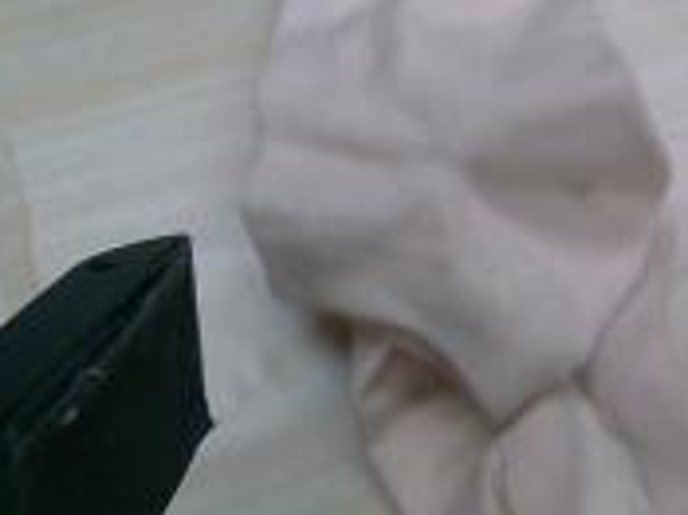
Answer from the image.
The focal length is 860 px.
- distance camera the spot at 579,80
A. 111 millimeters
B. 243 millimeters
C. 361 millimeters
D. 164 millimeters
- D
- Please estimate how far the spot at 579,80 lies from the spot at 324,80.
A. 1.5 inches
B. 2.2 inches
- B
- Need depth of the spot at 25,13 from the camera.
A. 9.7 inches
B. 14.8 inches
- A
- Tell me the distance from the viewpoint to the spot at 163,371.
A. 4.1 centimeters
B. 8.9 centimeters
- B
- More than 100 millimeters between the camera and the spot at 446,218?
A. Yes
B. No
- A
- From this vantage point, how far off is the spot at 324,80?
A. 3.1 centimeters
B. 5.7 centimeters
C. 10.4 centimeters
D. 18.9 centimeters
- D
